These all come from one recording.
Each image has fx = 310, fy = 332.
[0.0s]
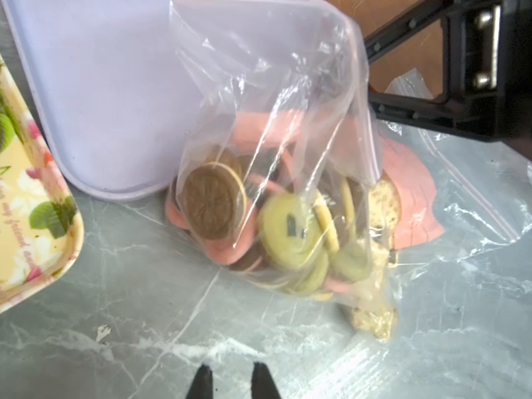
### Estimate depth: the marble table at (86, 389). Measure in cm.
around 13.6 cm

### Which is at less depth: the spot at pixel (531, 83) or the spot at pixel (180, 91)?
the spot at pixel (531, 83)

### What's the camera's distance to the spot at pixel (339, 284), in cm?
around 15.7 cm

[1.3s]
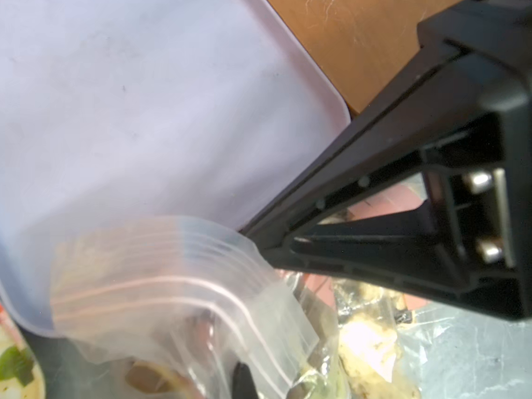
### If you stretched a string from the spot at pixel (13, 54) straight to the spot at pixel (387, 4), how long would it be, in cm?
around 27.5 cm

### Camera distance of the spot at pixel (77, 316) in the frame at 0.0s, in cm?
around 14.4 cm

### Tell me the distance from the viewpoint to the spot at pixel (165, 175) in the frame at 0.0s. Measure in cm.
around 18.0 cm

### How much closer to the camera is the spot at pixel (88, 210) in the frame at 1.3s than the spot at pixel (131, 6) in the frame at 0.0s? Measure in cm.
4.1 cm

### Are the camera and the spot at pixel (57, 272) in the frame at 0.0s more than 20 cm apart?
no

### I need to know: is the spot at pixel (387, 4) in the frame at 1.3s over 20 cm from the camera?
yes

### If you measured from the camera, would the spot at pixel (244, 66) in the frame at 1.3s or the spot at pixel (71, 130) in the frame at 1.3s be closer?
the spot at pixel (71, 130) in the frame at 1.3s

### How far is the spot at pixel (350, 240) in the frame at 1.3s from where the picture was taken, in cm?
around 11.1 cm

